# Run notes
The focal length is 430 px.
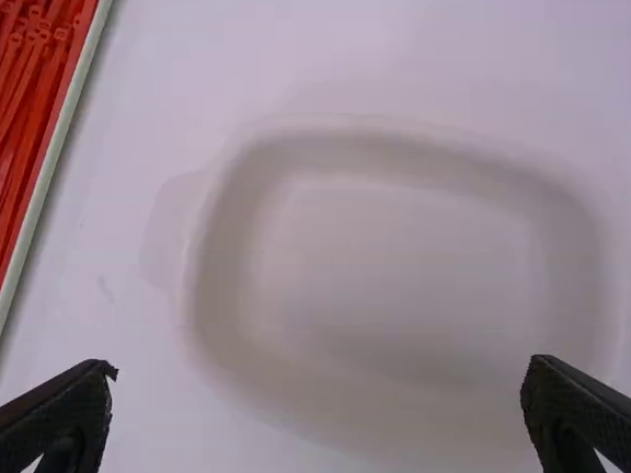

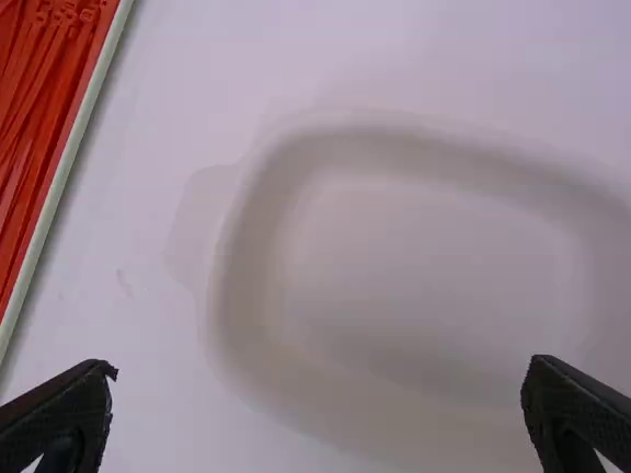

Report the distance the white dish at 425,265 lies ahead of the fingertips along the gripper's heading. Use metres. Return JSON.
{"result_m": 0.120}
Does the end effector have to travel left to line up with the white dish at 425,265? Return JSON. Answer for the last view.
{"result": false}
